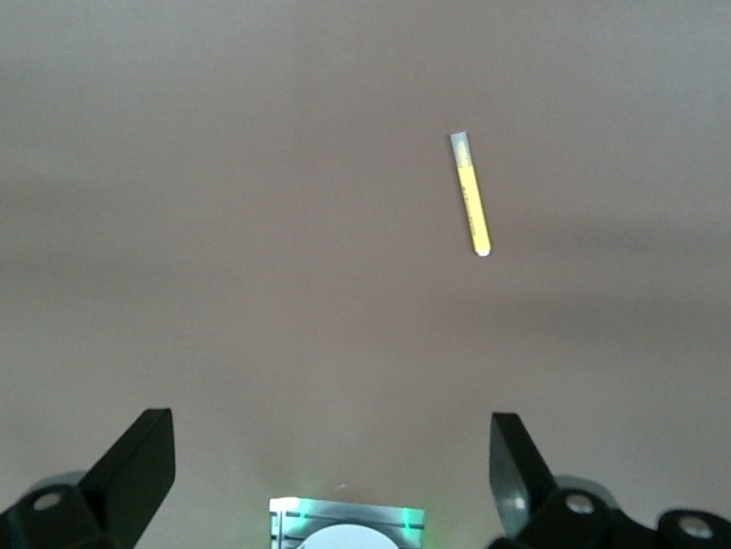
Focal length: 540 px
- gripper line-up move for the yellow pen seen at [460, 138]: Right: 10 cm, up: 11 cm
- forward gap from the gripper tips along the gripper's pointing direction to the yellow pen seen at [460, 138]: 40 cm
